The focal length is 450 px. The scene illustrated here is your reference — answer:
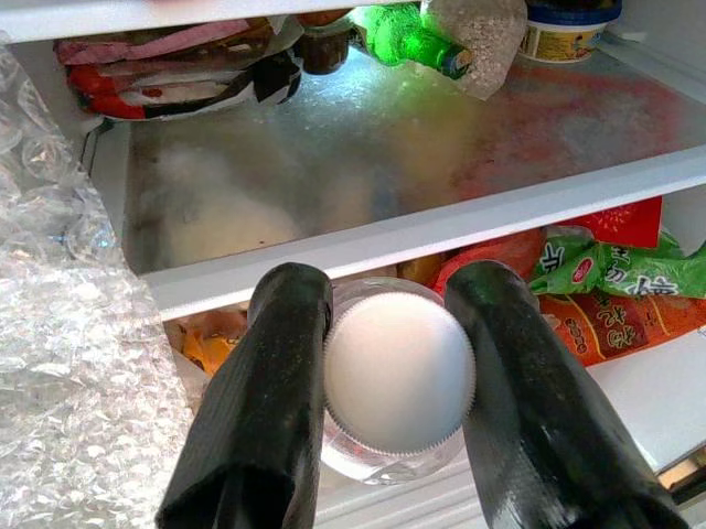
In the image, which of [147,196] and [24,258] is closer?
[24,258]

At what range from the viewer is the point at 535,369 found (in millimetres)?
66

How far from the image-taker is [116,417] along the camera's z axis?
0.390ft

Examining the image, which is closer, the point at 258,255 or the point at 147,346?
the point at 147,346

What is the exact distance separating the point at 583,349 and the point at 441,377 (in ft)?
1.40

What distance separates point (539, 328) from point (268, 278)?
0.171 feet

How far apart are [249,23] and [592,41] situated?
0.35 meters

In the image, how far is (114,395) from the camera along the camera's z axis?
4.61 inches

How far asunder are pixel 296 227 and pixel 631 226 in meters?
0.30

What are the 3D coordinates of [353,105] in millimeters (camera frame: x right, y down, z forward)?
(-1, -156, 428)

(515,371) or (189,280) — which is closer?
(515,371)

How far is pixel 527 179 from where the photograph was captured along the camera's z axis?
1.164 ft

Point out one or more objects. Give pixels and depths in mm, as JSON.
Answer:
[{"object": "fridge shelf", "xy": [440, 226], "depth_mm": 285}]

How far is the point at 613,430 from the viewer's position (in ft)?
0.20

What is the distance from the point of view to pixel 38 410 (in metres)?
0.11

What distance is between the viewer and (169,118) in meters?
0.40

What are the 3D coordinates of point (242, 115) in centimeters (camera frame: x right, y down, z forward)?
(-10.4, -14.1, 41.1)

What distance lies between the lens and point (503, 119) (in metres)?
0.41
